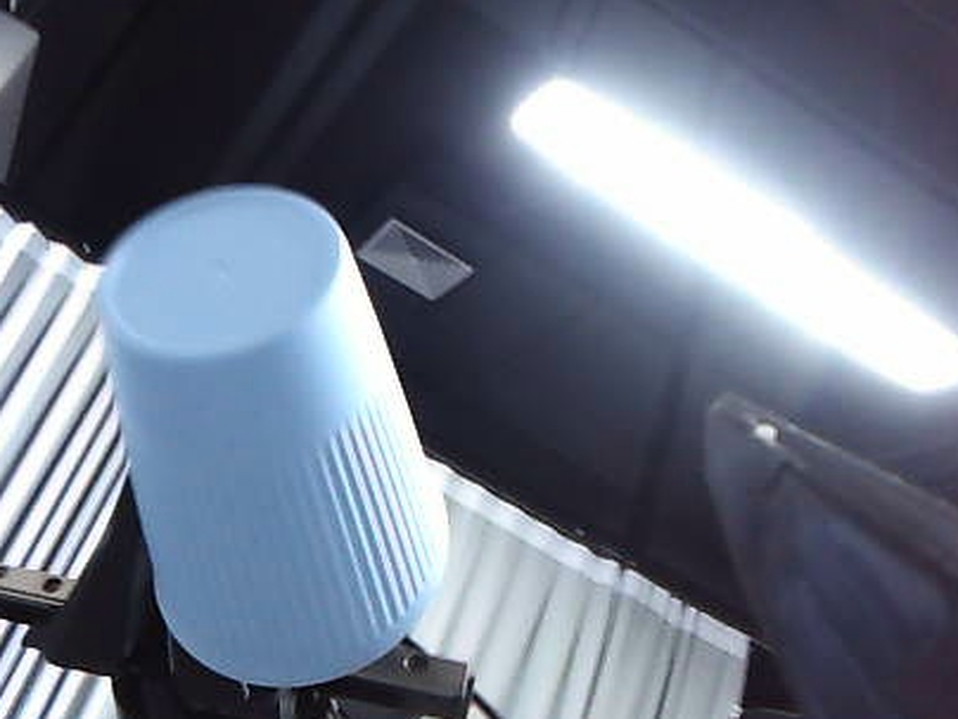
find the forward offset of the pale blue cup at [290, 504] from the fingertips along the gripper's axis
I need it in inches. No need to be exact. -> 4in.
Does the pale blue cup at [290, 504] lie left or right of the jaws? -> The pale blue cup at [290, 504]? left.
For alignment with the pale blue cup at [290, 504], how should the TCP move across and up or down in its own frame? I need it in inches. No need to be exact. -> You'd move 1in left and 3in down.
